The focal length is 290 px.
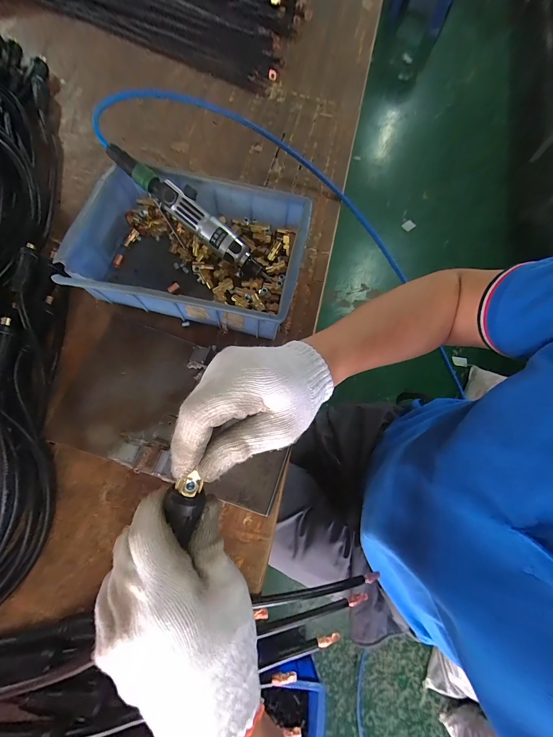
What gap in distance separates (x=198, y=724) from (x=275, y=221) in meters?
0.519

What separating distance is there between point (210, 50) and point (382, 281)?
1.030 meters

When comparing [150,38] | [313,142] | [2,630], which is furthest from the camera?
[150,38]

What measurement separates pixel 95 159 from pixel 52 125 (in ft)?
0.363

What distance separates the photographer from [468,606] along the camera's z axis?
0.729 feet

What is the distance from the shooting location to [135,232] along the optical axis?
452 millimetres

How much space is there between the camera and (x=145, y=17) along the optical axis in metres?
0.622

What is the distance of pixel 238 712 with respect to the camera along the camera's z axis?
169mm

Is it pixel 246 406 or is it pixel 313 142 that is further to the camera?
pixel 313 142

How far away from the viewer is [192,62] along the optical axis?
24.77 inches

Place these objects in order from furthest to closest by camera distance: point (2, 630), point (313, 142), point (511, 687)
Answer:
point (313, 142), point (2, 630), point (511, 687)

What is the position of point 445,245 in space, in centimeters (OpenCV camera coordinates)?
(89.6, -65.1, 152.0)

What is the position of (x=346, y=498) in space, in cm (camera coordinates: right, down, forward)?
(11.4, 21.2, 46.8)

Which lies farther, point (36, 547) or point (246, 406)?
point (36, 547)

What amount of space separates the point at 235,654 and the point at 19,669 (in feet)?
0.872

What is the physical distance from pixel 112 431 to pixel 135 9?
902mm

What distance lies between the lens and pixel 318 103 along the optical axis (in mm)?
611

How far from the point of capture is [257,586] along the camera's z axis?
1.081 ft

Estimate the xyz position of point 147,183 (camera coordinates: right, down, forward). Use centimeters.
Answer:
(-18.0, -25.8, 40.1)

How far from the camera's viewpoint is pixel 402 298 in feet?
1.091

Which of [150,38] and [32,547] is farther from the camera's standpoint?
[150,38]

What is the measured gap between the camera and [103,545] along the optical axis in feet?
1.105

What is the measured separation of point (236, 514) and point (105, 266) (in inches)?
15.35
